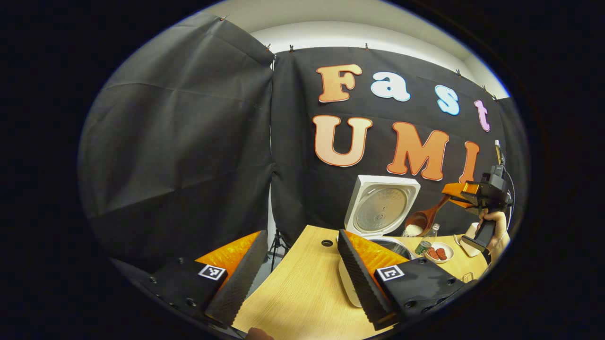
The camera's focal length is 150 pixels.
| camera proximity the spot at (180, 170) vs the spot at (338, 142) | spot at (180, 170) |
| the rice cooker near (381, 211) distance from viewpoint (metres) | 0.37 |
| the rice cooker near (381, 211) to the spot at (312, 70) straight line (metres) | 0.87 |
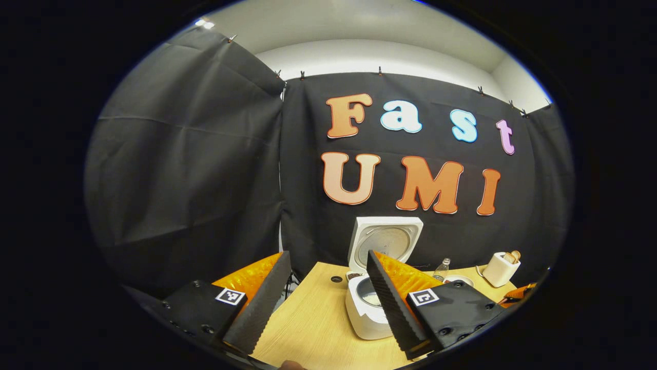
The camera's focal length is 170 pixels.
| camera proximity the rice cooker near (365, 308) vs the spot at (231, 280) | spot at (231, 280) |
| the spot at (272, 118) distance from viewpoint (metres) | 0.80 |
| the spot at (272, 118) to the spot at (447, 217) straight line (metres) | 1.11 |
